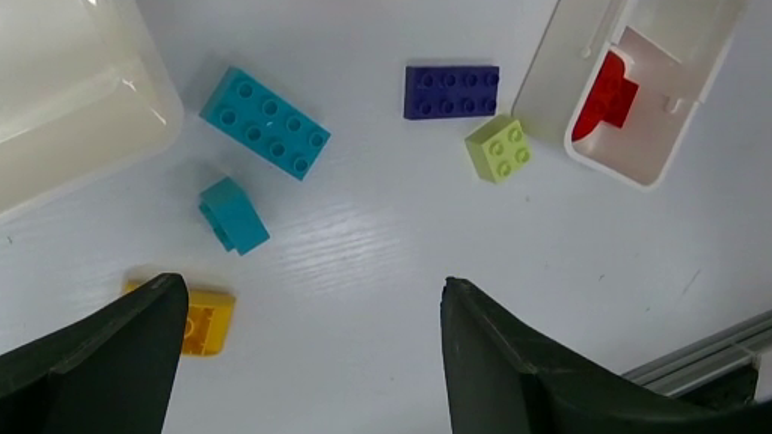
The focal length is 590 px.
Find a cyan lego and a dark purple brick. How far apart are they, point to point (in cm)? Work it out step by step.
Cyan lego: pixel (245, 109), depth ≈ 30.5 cm
Dark purple brick: pixel (445, 91), depth ≈ 36.1 cm
Gap across the image ≈ 11.7 cm
Depth gap = 36.1 - 30.5 = 5.6 cm
Total distance = √(gap across the image² + depth gap²) = √(11.7² + 5.6²) = 13.0 cm
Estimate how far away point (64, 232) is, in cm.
30.5
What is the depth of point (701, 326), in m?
0.57
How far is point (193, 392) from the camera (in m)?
0.36
